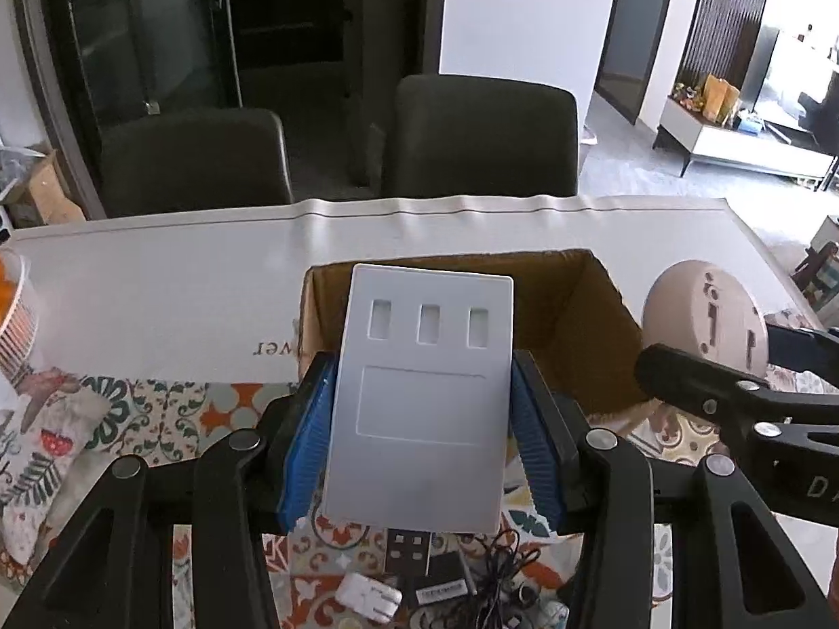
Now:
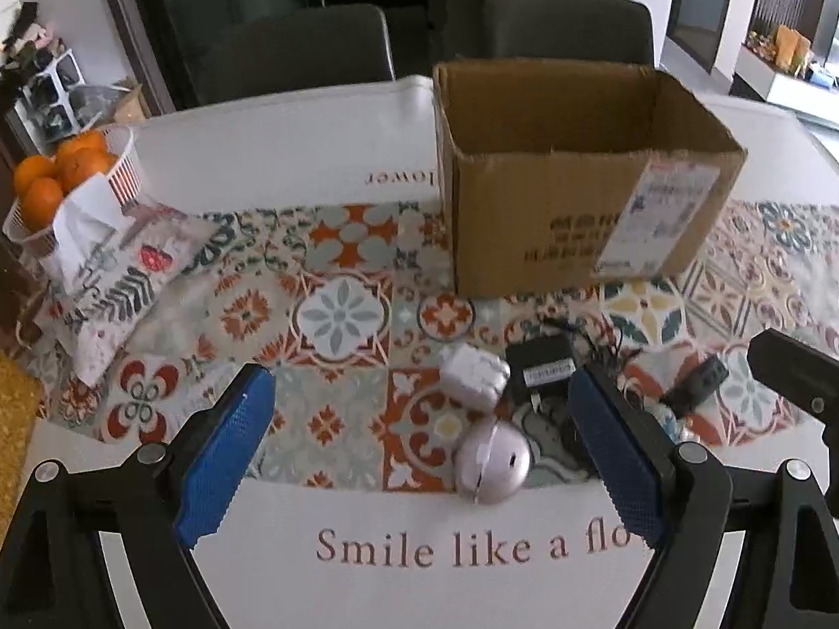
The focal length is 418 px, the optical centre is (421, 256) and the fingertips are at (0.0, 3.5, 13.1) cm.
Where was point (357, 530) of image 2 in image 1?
out of view
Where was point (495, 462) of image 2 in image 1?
out of view
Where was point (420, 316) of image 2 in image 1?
[315, 523]
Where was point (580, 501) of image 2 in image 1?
out of view
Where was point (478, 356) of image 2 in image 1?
[369, 586]
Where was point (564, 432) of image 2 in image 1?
out of view
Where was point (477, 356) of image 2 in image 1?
[368, 586]
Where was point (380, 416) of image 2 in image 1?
[288, 617]
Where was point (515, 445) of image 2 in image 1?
out of view
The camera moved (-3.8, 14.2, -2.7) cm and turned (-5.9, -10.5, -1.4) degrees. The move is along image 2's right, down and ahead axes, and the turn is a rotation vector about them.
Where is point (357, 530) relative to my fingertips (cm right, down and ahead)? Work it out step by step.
Same point in image 1: out of view, so can't triangulate
Estimated depth ~ 24.4 cm
Right of the camera ~ -4.5 cm
Down from the camera ~ 19.1 cm
Offset = (right, down, depth) - fingertips = (-4.5, 19.1, 24.4) - (0.0, 3.5, 13.1) = (-4.5, 15.6, 11.3) cm
Between the fingers? no
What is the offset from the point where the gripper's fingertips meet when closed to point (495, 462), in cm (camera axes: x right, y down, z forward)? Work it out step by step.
Same point in image 1: out of view, so can't triangulate
Estimated depth ~ 24.5 cm
Right of the camera ~ 4.8 cm
Down from the camera ~ 13.3 cm
Offset = (right, down, depth) - fingertips = (4.8, 13.3, 24.5) - (0.0, 3.5, 13.1) = (4.8, 9.8, 11.4) cm
Between the fingers? no
